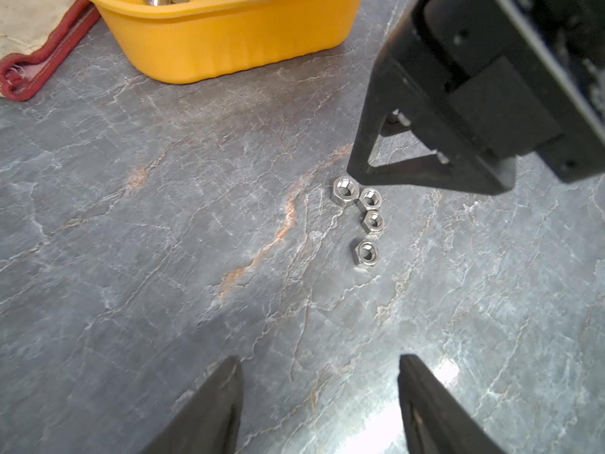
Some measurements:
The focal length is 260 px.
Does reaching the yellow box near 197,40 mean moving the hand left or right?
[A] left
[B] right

[A]

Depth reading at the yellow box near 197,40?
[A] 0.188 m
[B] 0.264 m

[A]

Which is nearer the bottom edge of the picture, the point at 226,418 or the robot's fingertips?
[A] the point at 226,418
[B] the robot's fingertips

[A]

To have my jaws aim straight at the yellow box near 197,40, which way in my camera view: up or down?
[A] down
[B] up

[B]

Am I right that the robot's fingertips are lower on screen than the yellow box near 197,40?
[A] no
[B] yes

[B]

